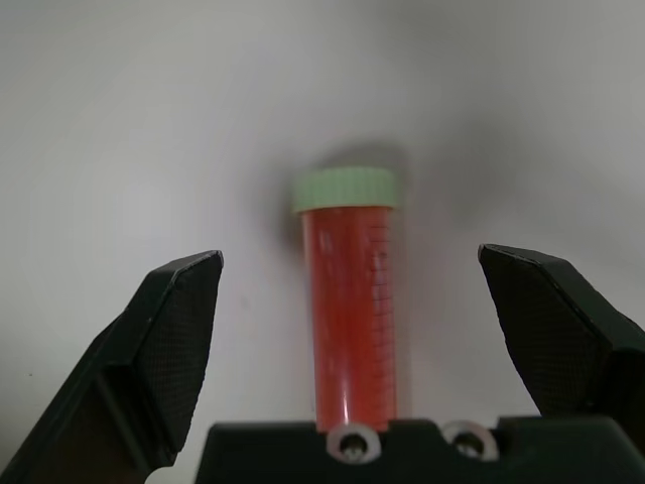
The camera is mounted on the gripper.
distance camera the red test tube located at (351, 293)
=> The camera is 0.12 m from the red test tube located at (351, 293).
distance camera the spot at (411, 280)
=> The camera is 0.13 m from the spot at (411, 280).
distance camera the spot at (620, 238)
=> The camera is 0.13 m from the spot at (620, 238).
distance camera the spot at (287, 395)
=> The camera is 0.13 m from the spot at (287, 395).
distance camera the spot at (309, 19)
=> The camera is 0.13 m from the spot at (309, 19).
distance camera the spot at (476, 112)
=> The camera is 0.13 m from the spot at (476, 112).
Please give distance of the spot at (444, 132) from the red test tube located at (351, 293).
=> It's about 0.06 m.
What distance separates the spot at (581, 304) from the camera?
=> Estimated at 0.07 m.
